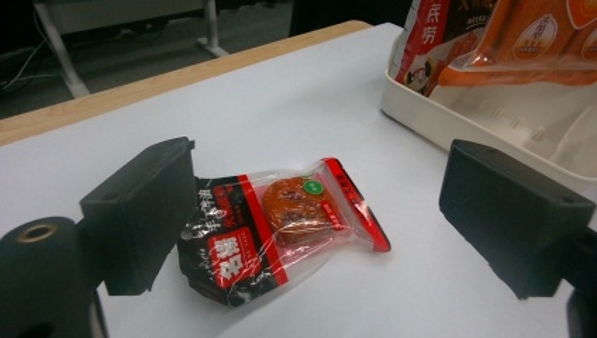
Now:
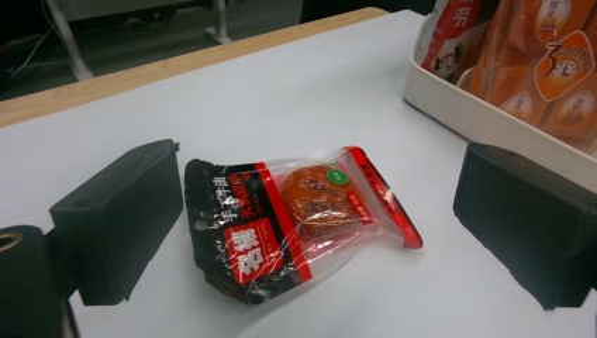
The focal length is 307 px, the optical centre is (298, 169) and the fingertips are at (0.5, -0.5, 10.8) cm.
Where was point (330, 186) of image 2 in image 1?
[306, 196]
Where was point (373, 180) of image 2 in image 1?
[347, 190]
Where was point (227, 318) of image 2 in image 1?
[210, 320]
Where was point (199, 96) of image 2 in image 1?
[187, 112]
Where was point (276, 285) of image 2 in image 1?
[255, 288]
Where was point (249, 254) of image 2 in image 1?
[230, 260]
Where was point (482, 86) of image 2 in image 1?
[452, 99]
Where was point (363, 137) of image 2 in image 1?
[342, 148]
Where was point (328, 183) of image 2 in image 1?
[304, 194]
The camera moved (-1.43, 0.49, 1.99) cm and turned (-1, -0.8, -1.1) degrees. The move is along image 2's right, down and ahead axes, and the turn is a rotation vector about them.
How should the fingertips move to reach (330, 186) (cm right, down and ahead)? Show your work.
Same point in image 1: (306, 196)
Lens distortion: small
Corrected for the turn = (306, 196) rotated by (1, 0.8, 1.1) degrees = (310, 191)
Shift in x = 310 − 330 = -20 px
Pixels from centre = 310 − 298 = 12 px
Depth = (focal length × move right − pixels from centre × move ahead) ÷ shift = (307 × (-1.43) − 12 × 1.99) ÷ (-20) = (-439.01 − 23.88) ÷ (-20) = -462.89 ÷ (-20) = 23.1 cm
Right of the camera = (x − centre x) × depth ÷ focal length = (330 − 298) × 23.1 ÷ 307 = 2.4 cm
Down from the camera = (y − centre y) × depth ÷ focal length = (186 − 169) × 23.1 ÷ 307 = 1.3 cm
Offset = (right, down, depth) − fingertips = (2.4, 1.3, 23.1) − (0.5, -0.5, 10.8) = (1.9, 1.8, 12.3) cm
Between the fingers? no
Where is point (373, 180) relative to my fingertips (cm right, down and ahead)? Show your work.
Same point in image 1: (347, 190)
Lens distortion: small
Corrected for the turn = (347, 190) rotated by (1, 0.8, 1.1) degrees = (351, 186)
Shift in x = 351 − 373 = -22 px
Pixels from centre = 351 − 298 = 53 px
Depth = (focal length × move right − pixels from centre × move ahead) ÷ shift = (307 × (-1.43) − 53 × 1.99) ÷ (-22) = (-439.01 − 105.47) ÷ (-22) = -544.48 ÷ (-22) = 24.7 cm
Right of the camera = (x − centre x) × depth ÷ focal length = (373 − 298) × 24.7 ÷ 307 = 6.0 cm
Down from the camera = (y − centre y) × depth ÷ focal length = (180 − 169) × 24.7 ÷ 307 = 0.9 cm
Offset = (right, down, depth) − fingertips = (6.0, 0.9, 24.7) − (0.5, -0.5, 10.8) = (5.5, 1.4, 13.9) cm
Between the fingers? no
